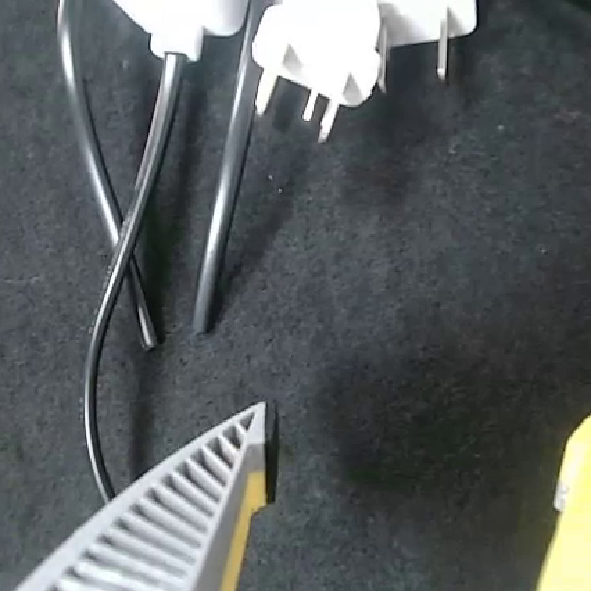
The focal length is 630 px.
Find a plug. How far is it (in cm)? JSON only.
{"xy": [315, 45], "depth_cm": 12.3}
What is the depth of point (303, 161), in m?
0.15
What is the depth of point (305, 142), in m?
0.15
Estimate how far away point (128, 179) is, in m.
0.16
